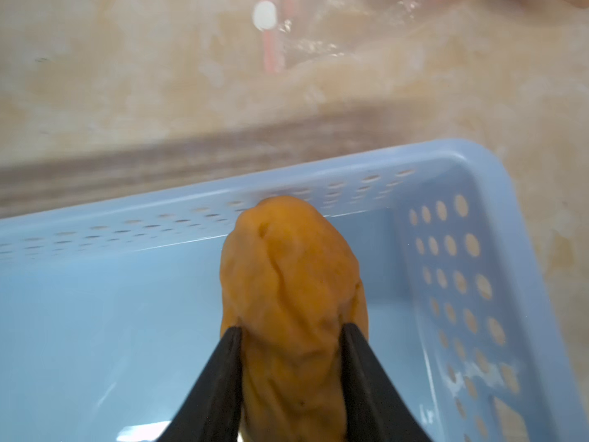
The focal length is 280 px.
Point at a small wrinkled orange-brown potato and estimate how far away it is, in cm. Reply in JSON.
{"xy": [291, 282], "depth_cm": 8.3}
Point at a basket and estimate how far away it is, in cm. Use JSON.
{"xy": [64, 306], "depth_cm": 17.8}
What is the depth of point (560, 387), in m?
0.088
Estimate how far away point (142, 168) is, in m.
0.195
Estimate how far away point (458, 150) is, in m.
0.103
